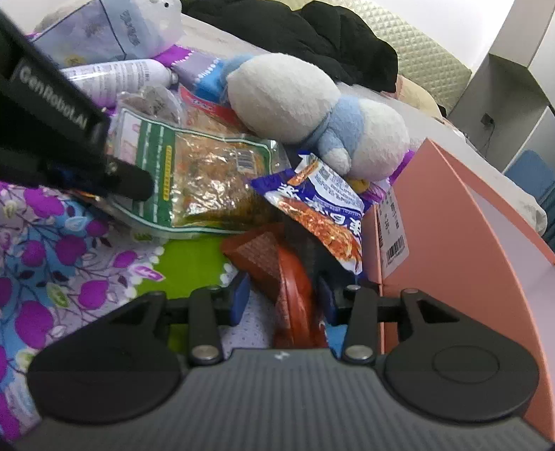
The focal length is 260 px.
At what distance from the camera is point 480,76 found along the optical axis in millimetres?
1271

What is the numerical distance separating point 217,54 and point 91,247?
371 mm

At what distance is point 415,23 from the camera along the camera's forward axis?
1.198 m

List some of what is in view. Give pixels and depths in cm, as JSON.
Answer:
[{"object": "salmon-pink cardboard box", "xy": [455, 221], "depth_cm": 12.6}, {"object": "crinkled red-orange wrapper", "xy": [275, 264], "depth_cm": 15.9}, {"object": "purple-and-white noodle packet", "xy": [325, 200], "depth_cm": 22.8}]

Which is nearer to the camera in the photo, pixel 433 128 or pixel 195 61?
pixel 195 61

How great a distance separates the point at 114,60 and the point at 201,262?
0.889 ft

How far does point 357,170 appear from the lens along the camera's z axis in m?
0.280

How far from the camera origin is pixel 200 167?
0.200m

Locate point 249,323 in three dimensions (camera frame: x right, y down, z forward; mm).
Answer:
(-17, 60, 152)

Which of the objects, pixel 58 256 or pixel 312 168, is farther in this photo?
pixel 312 168

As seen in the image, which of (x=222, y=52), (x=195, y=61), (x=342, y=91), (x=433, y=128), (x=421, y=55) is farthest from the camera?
(x=421, y=55)

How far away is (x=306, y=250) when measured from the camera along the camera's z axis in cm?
16.4

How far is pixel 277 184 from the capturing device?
0.681ft

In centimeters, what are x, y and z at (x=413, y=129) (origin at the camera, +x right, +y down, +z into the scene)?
(28.6, -19.9, 47.4)

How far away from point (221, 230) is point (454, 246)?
0.156 metres

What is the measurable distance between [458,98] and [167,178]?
209.4cm

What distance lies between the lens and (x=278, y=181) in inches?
8.37

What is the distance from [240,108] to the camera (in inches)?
10.93
